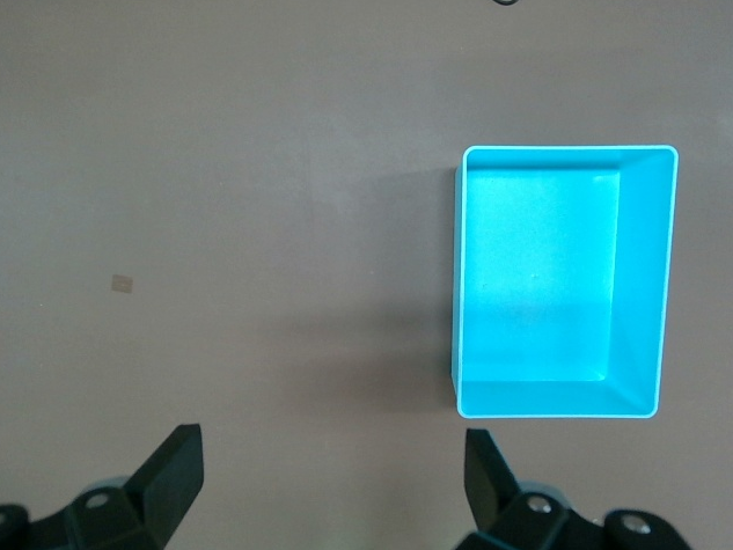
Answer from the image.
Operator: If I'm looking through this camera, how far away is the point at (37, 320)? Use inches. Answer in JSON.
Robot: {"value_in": 24.9}
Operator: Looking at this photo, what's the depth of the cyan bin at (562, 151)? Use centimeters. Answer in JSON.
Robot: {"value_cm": 51.8}
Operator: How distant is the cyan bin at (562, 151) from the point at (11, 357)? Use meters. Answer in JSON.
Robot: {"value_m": 0.794}
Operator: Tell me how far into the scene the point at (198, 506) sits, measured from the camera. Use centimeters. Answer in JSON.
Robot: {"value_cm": 66.0}
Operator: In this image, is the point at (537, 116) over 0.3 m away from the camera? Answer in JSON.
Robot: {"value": true}
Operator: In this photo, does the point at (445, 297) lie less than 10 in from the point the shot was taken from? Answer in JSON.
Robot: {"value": false}
